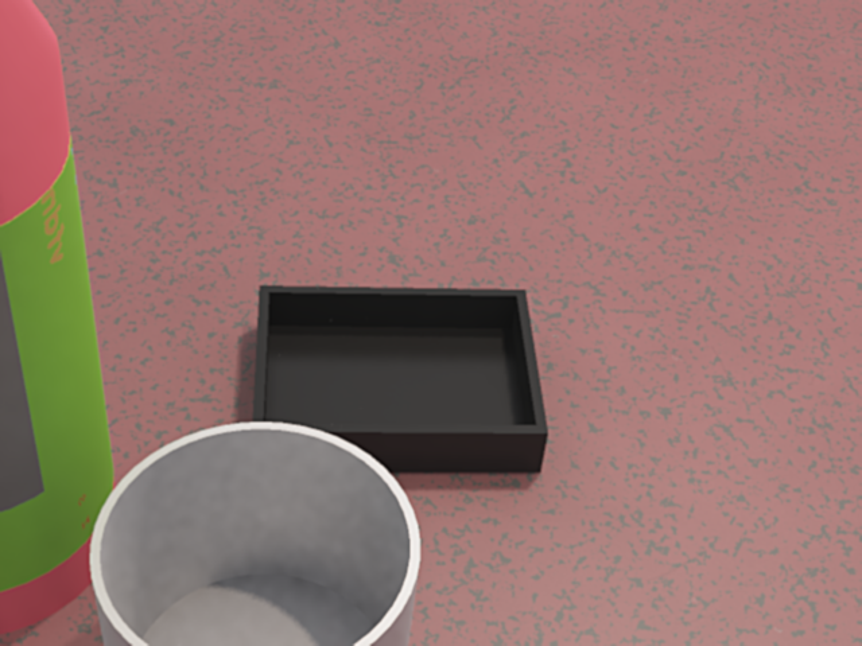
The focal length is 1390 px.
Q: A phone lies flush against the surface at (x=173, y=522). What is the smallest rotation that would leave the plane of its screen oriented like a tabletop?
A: 89 degrees
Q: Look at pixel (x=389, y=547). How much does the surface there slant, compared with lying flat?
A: 89 degrees
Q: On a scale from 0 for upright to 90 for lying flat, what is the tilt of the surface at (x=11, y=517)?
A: 0 degrees
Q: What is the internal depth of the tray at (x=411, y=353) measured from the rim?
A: 0.012 m
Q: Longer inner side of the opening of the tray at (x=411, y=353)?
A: 0.066 m
